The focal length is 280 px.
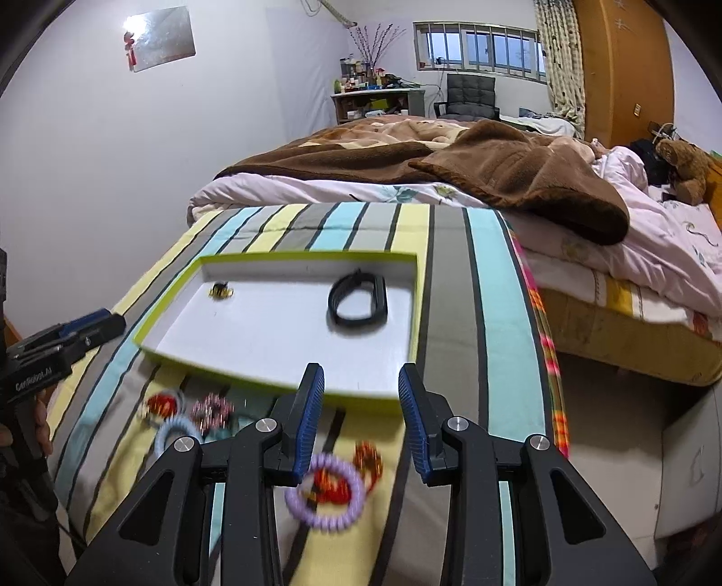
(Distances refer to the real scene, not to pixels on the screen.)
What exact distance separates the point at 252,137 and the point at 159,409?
71.56 inches

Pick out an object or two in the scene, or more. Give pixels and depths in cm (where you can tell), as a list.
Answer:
- black wristband (358, 298): 27.3 cm
- purple coil hair tie (325, 491)
- pink beaded ring (211, 408)

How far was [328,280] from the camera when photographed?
29.8 centimetres

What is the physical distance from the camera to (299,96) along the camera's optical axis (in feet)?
5.540

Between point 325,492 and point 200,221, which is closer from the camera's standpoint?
point 325,492

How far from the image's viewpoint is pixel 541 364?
0.184 metres

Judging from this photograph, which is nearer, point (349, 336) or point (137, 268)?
point (349, 336)

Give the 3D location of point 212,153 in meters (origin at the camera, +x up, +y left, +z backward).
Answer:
(0.860, 0.840, -1.268)

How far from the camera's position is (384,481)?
15.1 cm

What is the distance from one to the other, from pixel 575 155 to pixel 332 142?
2.524ft

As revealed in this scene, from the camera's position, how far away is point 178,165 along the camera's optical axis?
3.613 feet

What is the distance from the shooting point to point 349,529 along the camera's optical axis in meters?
0.129

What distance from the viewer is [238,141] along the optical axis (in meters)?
1.395

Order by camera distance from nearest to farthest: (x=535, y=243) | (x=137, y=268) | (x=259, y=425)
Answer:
(x=259, y=425) → (x=535, y=243) → (x=137, y=268)

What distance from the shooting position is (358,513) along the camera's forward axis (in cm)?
13.2

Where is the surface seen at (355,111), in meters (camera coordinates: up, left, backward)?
(1.740, 0.032, -2.091)

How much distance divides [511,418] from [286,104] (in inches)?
86.92

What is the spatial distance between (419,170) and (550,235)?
33.7cm
